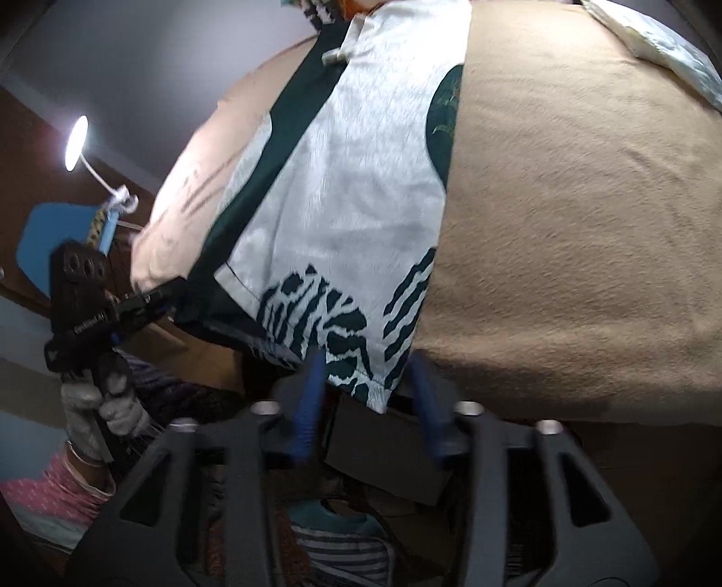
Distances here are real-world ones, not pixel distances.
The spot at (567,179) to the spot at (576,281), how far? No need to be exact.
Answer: 7 centimetres
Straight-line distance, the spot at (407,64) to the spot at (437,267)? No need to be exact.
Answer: 24 centimetres
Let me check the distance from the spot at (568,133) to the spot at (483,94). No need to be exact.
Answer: 8 centimetres
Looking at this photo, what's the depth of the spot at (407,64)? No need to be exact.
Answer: 22 centimetres
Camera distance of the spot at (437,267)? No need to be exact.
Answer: 15 centimetres
